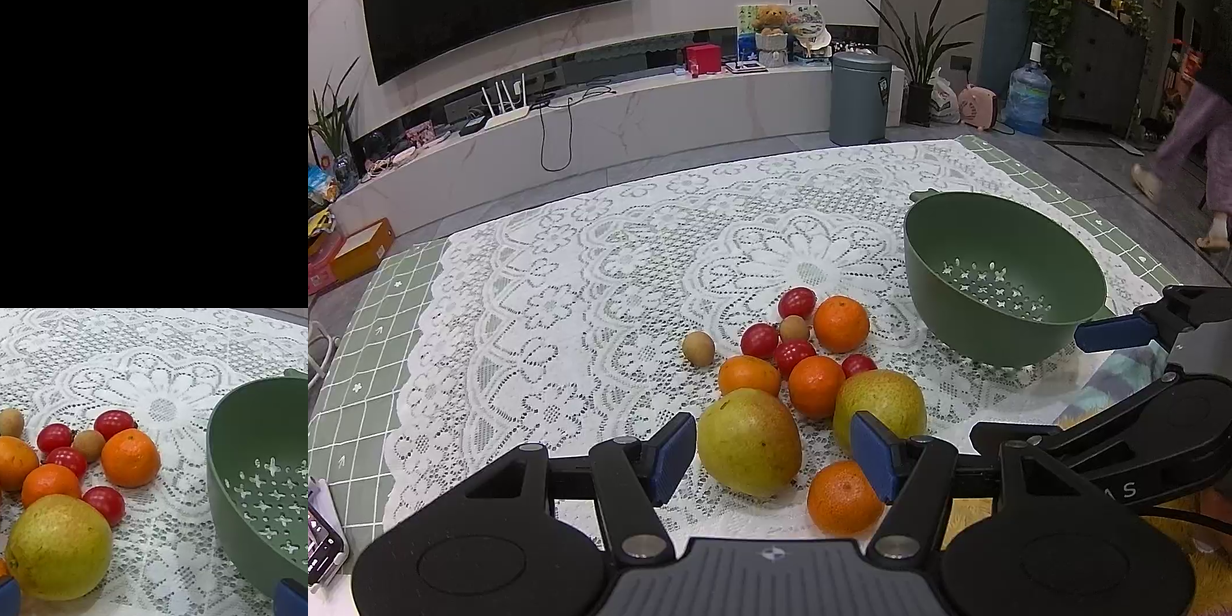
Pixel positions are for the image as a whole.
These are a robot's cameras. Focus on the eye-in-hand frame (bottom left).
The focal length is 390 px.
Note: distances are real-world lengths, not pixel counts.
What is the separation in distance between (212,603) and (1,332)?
436mm

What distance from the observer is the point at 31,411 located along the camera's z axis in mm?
374

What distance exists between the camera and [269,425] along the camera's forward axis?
322 mm

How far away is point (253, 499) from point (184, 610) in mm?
115

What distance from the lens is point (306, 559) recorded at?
282mm

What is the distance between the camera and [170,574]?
0.871 ft

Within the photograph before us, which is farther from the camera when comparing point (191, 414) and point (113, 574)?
point (191, 414)

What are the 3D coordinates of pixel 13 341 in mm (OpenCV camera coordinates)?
(-179, -156, 468)

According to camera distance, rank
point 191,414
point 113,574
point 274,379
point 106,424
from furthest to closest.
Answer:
point 191,414 → point 106,424 → point 274,379 → point 113,574

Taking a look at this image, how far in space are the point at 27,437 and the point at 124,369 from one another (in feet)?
0.479

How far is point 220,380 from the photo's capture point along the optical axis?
0.441 metres

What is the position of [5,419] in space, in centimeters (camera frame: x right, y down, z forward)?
(-13.1, -3.9, 33.1)

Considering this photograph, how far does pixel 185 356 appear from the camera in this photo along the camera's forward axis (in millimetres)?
470

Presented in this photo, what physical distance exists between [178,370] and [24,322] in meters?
0.235

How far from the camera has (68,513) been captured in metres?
0.220

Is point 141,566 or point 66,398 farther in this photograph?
point 66,398

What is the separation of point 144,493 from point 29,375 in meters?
0.207

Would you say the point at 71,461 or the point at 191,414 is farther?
the point at 191,414

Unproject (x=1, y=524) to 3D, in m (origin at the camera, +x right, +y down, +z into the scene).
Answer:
(-0.115, 0.046, 0.280)

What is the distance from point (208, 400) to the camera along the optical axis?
41.1cm

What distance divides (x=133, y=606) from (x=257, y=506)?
13.5cm

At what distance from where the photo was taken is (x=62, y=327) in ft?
1.649

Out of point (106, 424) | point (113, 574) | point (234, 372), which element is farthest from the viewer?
point (234, 372)
